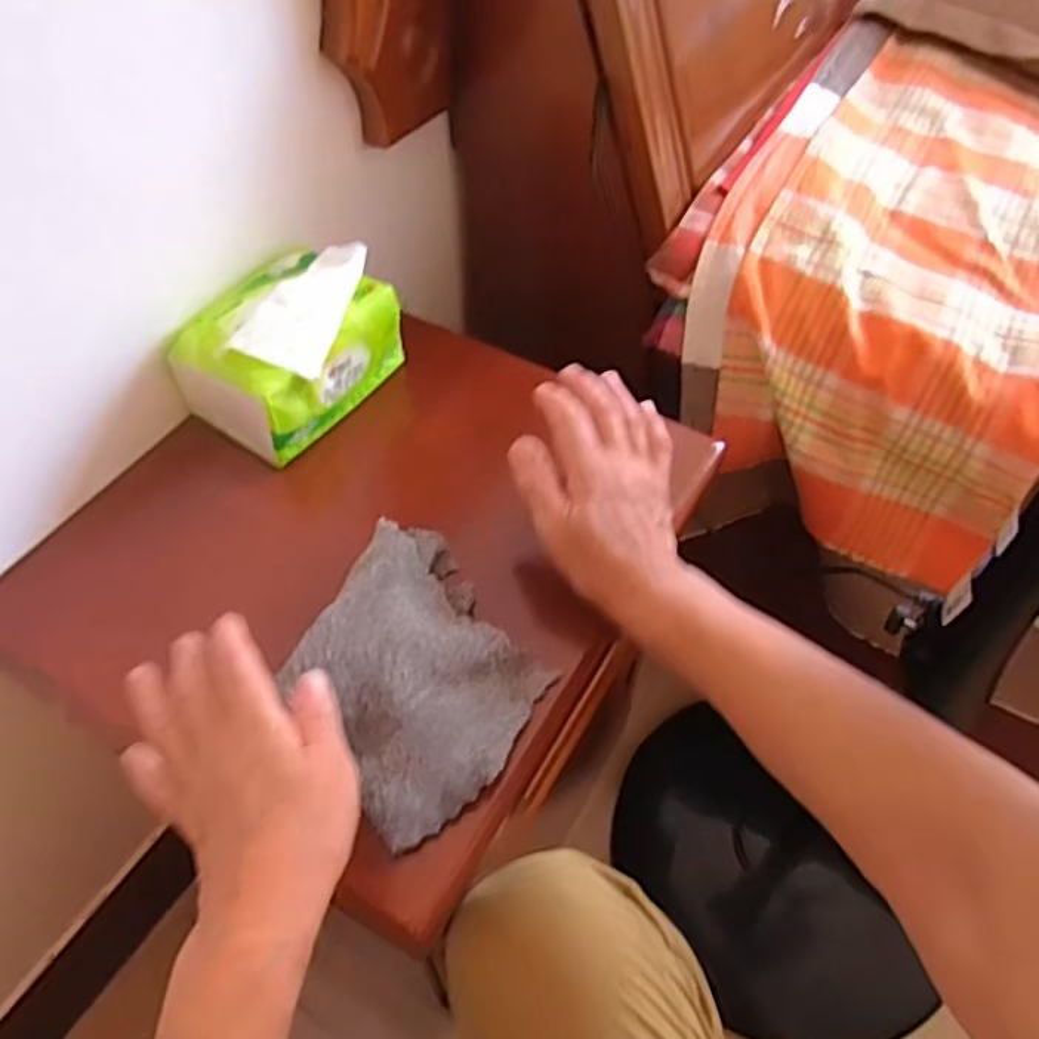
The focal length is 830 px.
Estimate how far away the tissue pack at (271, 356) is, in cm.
58.3
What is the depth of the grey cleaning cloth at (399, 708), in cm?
45.9
